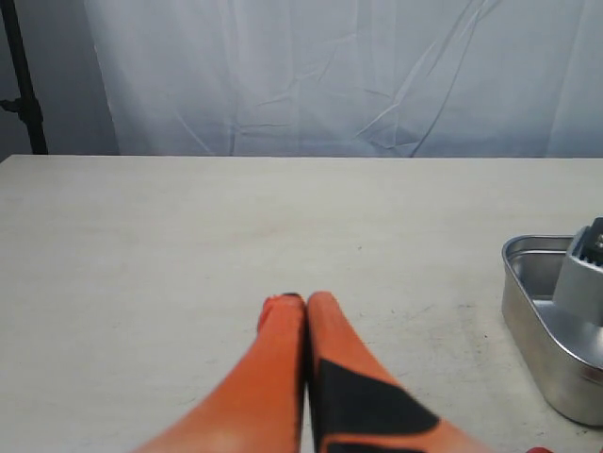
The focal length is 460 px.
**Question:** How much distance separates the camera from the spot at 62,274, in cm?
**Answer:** 45.1 cm

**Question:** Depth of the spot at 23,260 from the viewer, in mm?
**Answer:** 471 mm

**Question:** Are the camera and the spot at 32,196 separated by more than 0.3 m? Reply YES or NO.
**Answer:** YES

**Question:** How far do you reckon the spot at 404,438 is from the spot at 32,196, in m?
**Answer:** 0.631 m

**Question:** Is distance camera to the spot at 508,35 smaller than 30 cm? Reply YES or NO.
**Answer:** NO

